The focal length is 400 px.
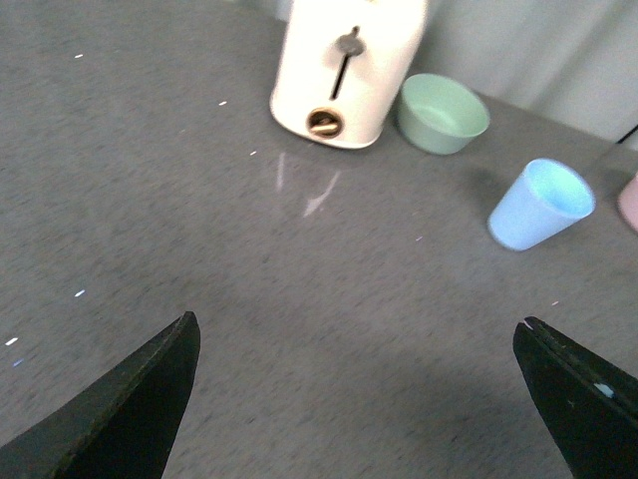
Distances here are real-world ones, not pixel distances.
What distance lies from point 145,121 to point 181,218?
13.2 cm

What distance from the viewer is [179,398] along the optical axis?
3.52 inches

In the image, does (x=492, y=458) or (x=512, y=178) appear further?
(x=512, y=178)

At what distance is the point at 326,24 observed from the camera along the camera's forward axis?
1.116ft

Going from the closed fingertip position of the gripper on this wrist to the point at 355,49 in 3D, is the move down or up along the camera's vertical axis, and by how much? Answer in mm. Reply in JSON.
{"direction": "up", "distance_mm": 185}

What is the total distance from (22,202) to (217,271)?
176 millimetres

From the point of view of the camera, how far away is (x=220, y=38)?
528 mm

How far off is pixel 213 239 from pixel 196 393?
0.134m

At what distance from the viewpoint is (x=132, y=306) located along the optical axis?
31.1 cm

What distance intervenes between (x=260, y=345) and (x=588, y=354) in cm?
26.4

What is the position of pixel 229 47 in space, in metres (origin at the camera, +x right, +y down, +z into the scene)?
(-0.117, -0.261, 0.522)

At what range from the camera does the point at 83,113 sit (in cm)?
40.4

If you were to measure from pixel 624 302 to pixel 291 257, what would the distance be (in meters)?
0.385

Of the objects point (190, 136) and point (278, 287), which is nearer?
point (278, 287)

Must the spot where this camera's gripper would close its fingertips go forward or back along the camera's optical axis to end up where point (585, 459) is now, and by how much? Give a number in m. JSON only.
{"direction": "back", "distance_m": 0.023}

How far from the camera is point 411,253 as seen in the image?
1.346 feet

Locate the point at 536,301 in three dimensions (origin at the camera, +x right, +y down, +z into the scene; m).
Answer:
(0.231, 0.060, 0.418)

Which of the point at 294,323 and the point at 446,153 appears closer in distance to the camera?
the point at 294,323

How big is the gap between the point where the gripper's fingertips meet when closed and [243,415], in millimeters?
220

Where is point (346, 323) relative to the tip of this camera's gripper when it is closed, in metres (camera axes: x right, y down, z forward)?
(0.015, 0.047, 0.247)

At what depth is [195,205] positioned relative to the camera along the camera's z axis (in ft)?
1.235

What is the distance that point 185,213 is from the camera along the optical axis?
1.210ft

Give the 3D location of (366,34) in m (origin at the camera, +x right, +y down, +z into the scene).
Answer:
(0.041, -0.180, 0.338)

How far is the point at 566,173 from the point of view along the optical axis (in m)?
0.425

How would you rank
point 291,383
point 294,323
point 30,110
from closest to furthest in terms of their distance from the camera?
1. point 291,383
2. point 294,323
3. point 30,110

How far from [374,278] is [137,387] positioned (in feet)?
1.054

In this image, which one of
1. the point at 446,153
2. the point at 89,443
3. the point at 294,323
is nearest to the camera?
the point at 89,443
